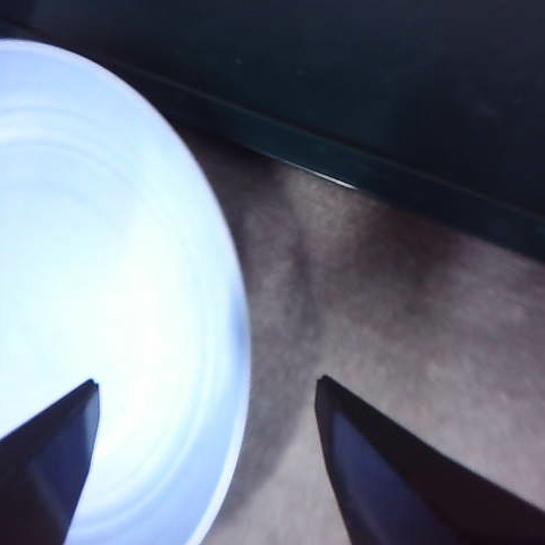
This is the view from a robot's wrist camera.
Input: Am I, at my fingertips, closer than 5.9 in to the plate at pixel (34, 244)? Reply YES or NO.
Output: YES
